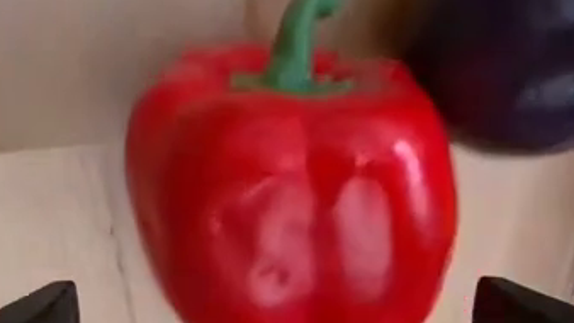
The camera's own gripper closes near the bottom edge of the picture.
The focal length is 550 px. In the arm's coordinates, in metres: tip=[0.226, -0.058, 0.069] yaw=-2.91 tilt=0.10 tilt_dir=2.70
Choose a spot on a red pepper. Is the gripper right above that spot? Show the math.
Red pepper: at (287, 204)
Where the gripper would land: (263, 294)
Gap right in the picture ≈ 0.005 m
Gap up in the picture ≈ 0.019 m
Picture right, in the arm's axes = (cos(yaw), sin(yaw)) = (cos(-2.91), sin(-2.91)) = (-0.973, -0.230)
Picture up, in the arm's axes = (-sin(yaw), cos(yaw)) = (0.230, -0.973)
Move = gap right × picture right + gap up × picture up = 0.005 × (-0.973, -0.230) + 0.019 × (0.230, -0.973) = (0.000, -0.020) m
Target = tip + move = (0.226, -0.058) + (0.000, -0.020) = (0.226, -0.078) m
Distance to move = √(0.000² + (-0.020)²) = 0.02000 m
Lined up (within 0.02 m)? 0.02000 ≥ 0.02, so no
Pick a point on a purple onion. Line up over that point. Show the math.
Purple onion: at (559, 17)
Where the gripper would land: (263, 294)
Gap right in the picture ≈ 0.068 m
Gap up in the picture ≈ 0.053 m
Picture right, in the arm's axes = (cos(yaw), sin(yaw)) = (cos(-2.91), sin(-2.91)) = (-0.973, -0.230)
Picture up, in the arm's axes = (-sin(yaw), cos(yaw)) = (0.230, -0.973)
Move = gap right × picture right + gap up × picture up = 0.068 × (-0.973, -0.230) + 0.053 × (0.230, -0.973) = (-0.054, -0.067) m
Target = tip + move = (0.226, -0.058) + (-0.054, -0.067) = (0.172, -0.125) m
Distance to move = √((-0.054)² + (-0.067)²) = 0.086 m
Already lined up (within 0.02 m)? 0.086 ≥ 0.02, so no
